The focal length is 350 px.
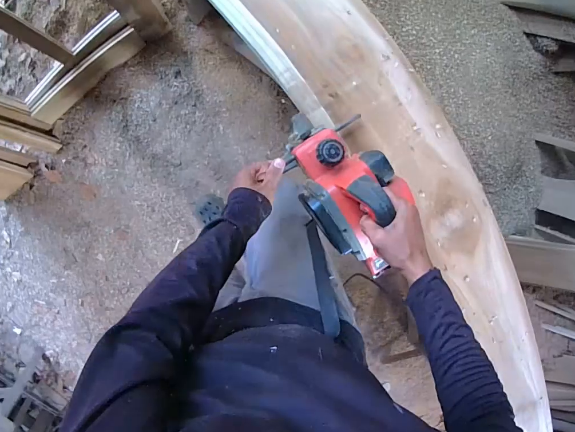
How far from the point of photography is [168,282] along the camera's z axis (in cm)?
39.4

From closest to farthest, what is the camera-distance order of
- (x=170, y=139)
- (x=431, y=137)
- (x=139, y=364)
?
(x=139, y=364) → (x=431, y=137) → (x=170, y=139)

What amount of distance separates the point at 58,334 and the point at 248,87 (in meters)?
1.421

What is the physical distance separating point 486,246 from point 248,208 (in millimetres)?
493

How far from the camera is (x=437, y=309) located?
42.3 centimetres

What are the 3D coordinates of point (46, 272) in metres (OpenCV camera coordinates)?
(-1.087, 0.210, 1.306)

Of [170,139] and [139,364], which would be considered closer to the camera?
[139,364]

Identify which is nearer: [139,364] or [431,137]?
[139,364]

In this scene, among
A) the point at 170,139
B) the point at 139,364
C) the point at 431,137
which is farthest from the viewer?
the point at 170,139

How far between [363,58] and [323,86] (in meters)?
0.096

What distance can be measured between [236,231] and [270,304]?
5.64 inches

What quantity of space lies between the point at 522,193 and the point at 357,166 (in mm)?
1207

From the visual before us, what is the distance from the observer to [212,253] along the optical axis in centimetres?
44.7

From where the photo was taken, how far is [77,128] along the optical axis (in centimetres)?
115.9

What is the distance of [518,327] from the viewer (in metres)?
0.670

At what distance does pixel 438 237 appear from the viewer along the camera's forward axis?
0.635 m

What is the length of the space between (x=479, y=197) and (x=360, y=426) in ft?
1.834

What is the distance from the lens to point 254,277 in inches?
28.21

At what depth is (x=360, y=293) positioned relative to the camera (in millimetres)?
1502

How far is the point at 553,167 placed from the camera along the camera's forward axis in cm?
134.1

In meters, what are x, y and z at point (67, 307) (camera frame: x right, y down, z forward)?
(-1.017, 0.381, 1.353)

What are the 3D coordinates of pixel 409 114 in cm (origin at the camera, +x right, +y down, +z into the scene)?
(22.5, -19.5, 61.3)
